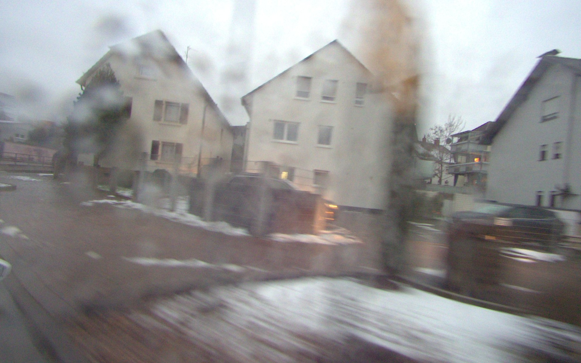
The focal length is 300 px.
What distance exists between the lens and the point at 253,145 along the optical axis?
19.7 m

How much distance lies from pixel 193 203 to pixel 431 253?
23.6 feet

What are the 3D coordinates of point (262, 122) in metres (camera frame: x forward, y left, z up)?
(19.71, 1.95, 4.23)

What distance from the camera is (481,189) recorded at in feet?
111

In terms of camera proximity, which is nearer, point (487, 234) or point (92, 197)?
point (487, 234)

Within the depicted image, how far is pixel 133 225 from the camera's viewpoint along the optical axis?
707 cm

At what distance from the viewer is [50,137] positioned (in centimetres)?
4855

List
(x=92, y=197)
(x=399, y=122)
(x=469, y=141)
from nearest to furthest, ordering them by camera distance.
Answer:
(x=399, y=122)
(x=92, y=197)
(x=469, y=141)

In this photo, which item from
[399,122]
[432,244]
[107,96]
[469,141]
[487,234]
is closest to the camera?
[399,122]

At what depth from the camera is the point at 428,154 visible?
14.6ft

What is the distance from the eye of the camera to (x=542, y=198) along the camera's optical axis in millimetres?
18750

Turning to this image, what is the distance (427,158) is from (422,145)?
0.68ft

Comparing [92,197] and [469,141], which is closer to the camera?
[92,197]

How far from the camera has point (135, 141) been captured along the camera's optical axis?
1989 cm

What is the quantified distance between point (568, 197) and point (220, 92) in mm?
21302

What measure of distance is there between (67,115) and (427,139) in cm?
1977

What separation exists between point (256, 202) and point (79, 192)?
31.7 feet

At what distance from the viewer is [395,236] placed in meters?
4.43

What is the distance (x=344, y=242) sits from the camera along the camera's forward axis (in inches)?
336

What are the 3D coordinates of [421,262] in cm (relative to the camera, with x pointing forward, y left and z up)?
(730, -318, -171)

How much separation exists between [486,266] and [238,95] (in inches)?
184

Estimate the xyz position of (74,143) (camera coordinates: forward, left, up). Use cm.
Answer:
(1643, 1194, 246)

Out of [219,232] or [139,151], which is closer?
[219,232]
